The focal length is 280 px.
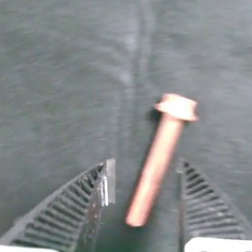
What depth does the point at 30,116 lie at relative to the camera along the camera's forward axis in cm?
17.0

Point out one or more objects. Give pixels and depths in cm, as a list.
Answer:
- copper-coloured flanged bolt (161,156): 14.9 cm

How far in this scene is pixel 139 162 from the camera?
0.157m

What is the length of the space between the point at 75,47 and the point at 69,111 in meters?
0.036

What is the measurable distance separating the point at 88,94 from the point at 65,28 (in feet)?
0.129

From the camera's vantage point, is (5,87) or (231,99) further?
(5,87)

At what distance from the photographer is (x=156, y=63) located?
0.487ft

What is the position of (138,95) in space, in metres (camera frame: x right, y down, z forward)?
(0.007, -0.017, 0.153)

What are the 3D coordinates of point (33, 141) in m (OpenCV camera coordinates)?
(-0.056, 0.009, 0.171)

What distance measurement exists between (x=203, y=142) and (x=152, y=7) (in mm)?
75

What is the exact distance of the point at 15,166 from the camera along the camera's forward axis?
17.6cm

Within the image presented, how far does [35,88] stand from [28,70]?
1.1 cm

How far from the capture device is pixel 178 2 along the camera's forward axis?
5.59 inches

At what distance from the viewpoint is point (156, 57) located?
14.8 cm

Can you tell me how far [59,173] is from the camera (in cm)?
16.9

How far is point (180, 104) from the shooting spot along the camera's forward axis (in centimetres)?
14.4

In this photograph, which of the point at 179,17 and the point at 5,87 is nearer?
the point at 179,17
